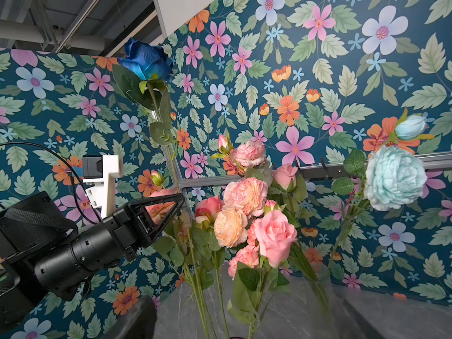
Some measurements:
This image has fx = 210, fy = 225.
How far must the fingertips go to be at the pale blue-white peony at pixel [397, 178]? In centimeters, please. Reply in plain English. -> Straight-line range from the fingertips to the pale blue-white peony at pixel [397, 178]: 25.9 cm.
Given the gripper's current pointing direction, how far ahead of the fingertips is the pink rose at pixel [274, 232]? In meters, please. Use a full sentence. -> In the gripper's forward direction, the gap from the tips to the pink rose at pixel [274, 232] measures 0.152 m.
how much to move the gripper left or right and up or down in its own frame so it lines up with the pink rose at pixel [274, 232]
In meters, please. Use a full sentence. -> The sideways and vertical offset from the gripper's axis to the pink rose at pixel [274, 232] is 0.048 m to the right and 0.081 m down.
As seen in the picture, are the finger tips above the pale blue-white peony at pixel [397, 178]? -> No.
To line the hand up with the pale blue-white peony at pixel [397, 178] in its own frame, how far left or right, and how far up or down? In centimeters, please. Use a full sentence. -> To line the gripper up with the pale blue-white peony at pixel [397, 178] in its own frame, it should move 19.3 cm to the right and 2.0 cm down.
